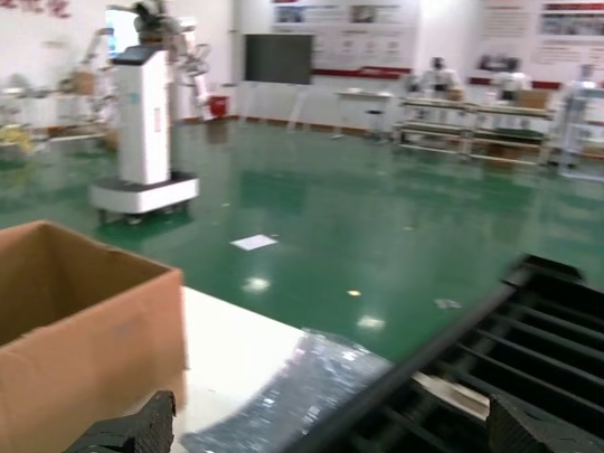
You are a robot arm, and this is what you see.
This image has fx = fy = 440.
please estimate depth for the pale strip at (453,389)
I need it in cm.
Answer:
34.1
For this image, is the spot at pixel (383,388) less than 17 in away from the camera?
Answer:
Yes
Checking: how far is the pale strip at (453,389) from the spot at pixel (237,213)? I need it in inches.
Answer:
127.8
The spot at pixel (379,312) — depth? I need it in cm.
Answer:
218.5
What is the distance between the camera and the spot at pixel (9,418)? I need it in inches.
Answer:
12.2
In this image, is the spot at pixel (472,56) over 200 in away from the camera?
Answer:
Yes
